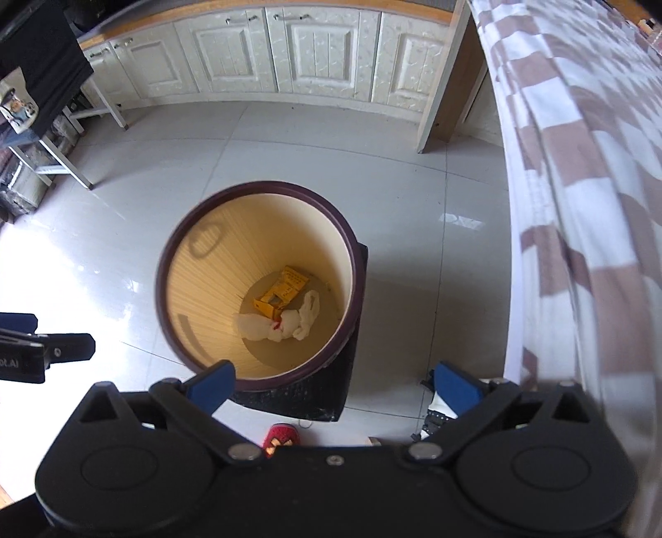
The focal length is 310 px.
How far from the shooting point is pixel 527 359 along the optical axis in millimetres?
116

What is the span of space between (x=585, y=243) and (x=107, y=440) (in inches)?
6.34

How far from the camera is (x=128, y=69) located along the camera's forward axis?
31.59 inches

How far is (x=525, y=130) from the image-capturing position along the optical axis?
0.131m

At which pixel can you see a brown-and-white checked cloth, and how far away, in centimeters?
(579, 166), 9.6 centimeters

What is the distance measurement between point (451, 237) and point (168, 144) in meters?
1.093

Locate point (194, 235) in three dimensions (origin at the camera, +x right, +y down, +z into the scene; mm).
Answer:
(-184, -66, 362)

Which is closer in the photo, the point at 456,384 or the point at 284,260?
the point at 456,384

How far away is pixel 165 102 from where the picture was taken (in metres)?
1.027

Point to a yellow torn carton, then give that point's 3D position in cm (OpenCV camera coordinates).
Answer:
(288, 286), at (-9.0, -0.2, 55.2)

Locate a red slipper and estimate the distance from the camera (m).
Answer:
[281,437], 0.686 m

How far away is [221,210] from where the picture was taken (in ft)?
1.207

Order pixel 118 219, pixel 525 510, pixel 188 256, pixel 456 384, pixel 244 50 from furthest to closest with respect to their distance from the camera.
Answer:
pixel 118 219 → pixel 244 50 → pixel 188 256 → pixel 456 384 → pixel 525 510

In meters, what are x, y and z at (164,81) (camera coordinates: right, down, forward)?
(-0.711, -0.842, 0.902)

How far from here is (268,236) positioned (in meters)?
0.459

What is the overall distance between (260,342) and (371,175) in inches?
25.91

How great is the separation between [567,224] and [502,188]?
1021 millimetres

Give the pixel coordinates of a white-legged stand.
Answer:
(65,164)

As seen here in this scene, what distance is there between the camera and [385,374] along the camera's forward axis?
2.553 feet

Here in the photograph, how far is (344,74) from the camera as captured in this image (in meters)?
0.849

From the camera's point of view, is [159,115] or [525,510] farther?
[159,115]
